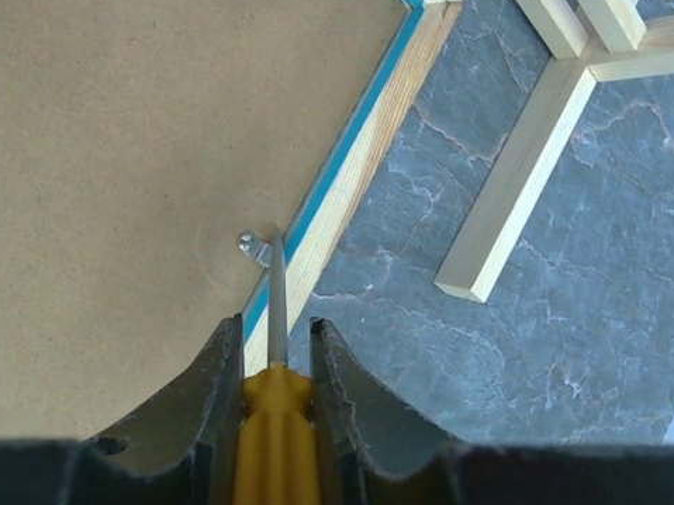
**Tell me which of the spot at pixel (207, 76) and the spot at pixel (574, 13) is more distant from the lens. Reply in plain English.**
The spot at pixel (574, 13) is the more distant one.

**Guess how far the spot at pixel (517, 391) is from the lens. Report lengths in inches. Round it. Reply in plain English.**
Maybe 13 in.

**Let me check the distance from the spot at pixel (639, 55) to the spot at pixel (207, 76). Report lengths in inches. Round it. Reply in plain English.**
That's roughly 8 in.

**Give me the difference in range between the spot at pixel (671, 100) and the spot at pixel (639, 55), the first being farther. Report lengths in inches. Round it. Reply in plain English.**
That's about 4 in.

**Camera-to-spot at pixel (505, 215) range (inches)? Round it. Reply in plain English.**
Depth: 11 in.

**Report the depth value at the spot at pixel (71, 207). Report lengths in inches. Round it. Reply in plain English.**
It's about 7 in away.

